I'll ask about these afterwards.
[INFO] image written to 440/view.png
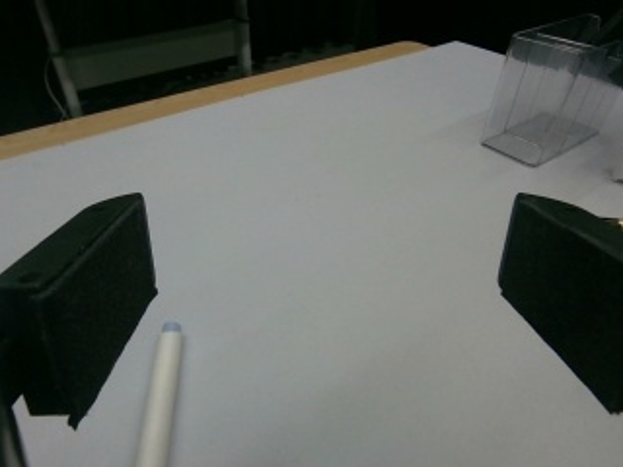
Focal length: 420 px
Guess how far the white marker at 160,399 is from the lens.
The white marker at 160,399 sits about 201 millimetres away.

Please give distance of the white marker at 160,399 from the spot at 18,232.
It's about 194 millimetres.

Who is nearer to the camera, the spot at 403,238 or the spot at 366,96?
The nearer one is the spot at 403,238.

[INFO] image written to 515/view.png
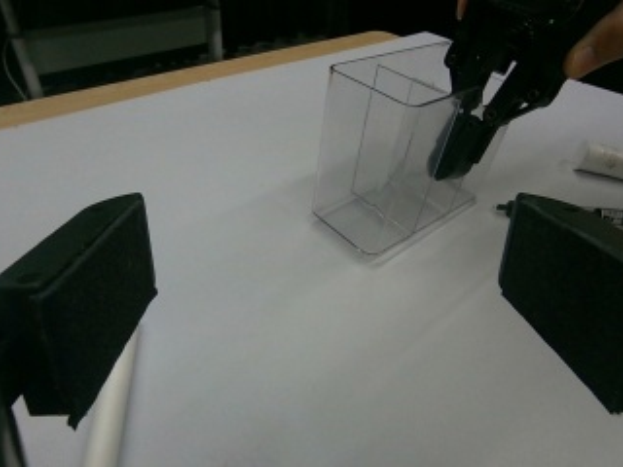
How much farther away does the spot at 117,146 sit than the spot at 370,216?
I'd say 109 millimetres.

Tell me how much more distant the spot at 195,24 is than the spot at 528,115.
Approximately 1368 millimetres.

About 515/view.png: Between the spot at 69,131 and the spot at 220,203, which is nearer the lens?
Pretty sure it's the spot at 220,203.

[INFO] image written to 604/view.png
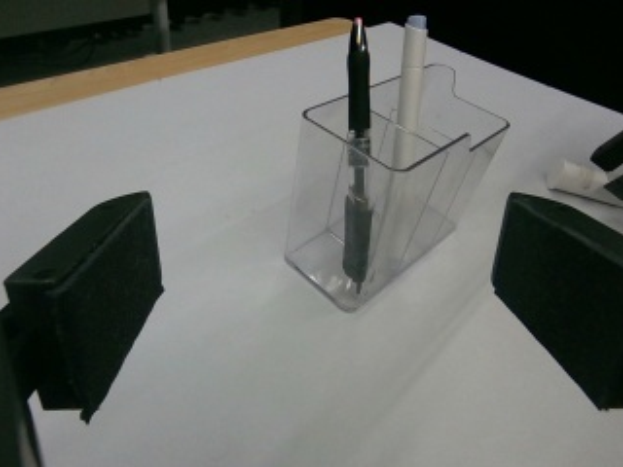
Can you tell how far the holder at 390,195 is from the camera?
Somewhere near 190 millimetres.

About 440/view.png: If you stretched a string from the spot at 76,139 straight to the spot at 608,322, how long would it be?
~496 millimetres

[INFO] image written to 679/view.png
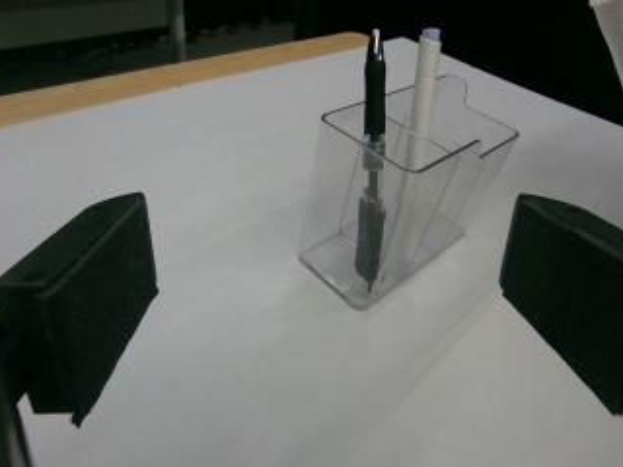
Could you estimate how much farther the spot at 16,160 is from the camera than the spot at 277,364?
96 millimetres behind.

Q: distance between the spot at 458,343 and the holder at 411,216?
I get 87 millimetres.

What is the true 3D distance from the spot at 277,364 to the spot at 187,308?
62 millimetres or so.

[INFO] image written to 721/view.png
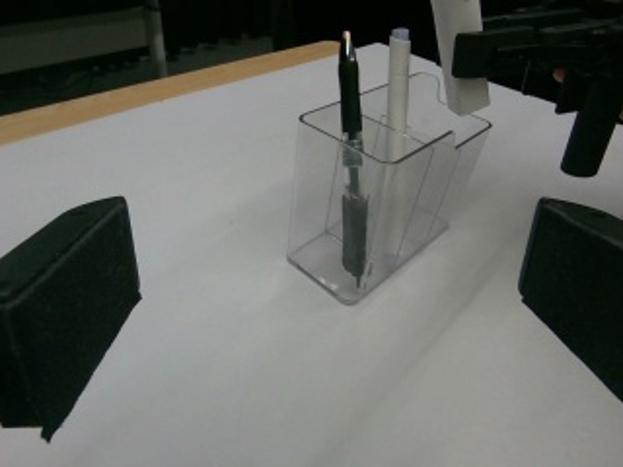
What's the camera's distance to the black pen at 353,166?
It's roughly 209 millimetres from the lens.

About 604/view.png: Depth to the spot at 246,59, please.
The spot at 246,59 sits about 493 millimetres away.

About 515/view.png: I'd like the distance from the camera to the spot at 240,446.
182 millimetres.

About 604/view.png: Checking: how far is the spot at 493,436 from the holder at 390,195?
I get 129 millimetres.

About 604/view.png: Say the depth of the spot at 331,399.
Roughly 210 millimetres from the viewpoint.

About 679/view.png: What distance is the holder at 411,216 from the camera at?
The holder at 411,216 sits about 218 millimetres away.

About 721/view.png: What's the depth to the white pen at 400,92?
269 millimetres, roughly.

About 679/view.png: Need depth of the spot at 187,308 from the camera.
Maybe 242 millimetres.

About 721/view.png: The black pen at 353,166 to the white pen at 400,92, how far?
Best guess: 90 millimetres.

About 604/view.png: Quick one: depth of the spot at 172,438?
It's about 186 millimetres away.

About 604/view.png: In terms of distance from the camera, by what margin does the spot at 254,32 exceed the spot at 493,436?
2208 millimetres behind.

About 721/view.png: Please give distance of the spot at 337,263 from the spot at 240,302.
63 millimetres

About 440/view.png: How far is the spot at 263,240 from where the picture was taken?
Around 303 millimetres.

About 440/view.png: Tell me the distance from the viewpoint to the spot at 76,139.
Around 447 millimetres.

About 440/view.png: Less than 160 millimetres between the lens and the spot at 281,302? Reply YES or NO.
NO

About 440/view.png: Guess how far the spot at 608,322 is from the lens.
It's 74 millimetres away.

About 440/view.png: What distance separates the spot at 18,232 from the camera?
Approximately 303 millimetres.

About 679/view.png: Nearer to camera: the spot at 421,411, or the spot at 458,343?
It's the spot at 421,411.

